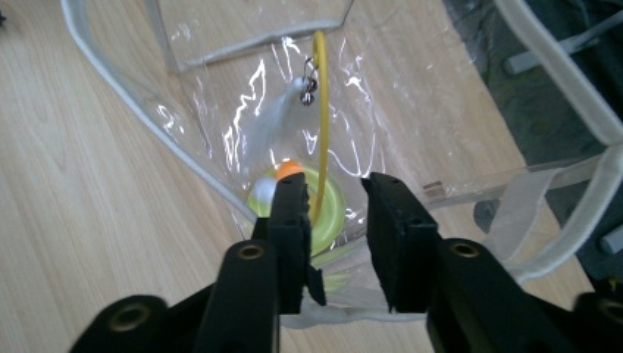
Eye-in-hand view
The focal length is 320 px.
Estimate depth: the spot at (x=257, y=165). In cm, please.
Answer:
32.7 centimetres
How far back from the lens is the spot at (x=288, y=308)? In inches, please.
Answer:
3.3 inches
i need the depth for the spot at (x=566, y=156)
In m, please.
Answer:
1.283 metres
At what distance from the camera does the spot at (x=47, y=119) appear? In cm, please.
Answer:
29.3 centimetres
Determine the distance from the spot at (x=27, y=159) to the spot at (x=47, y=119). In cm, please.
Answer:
4.0 centimetres
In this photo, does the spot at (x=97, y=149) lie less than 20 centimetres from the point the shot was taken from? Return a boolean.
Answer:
false
